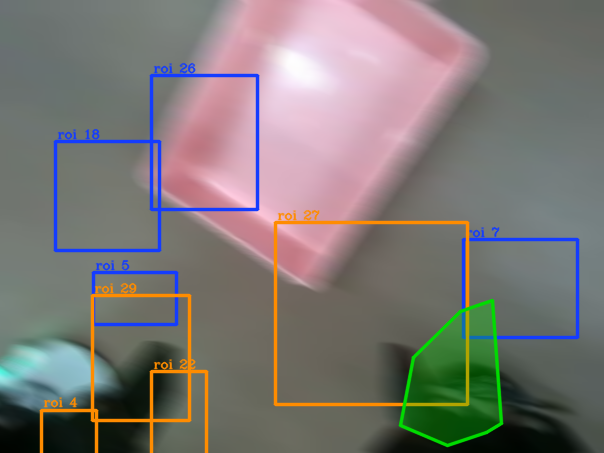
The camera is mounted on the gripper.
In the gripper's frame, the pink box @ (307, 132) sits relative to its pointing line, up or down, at 140 mm up.
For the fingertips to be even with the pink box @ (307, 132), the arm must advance 360 mm.
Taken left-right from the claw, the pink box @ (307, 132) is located 7 mm to the right.
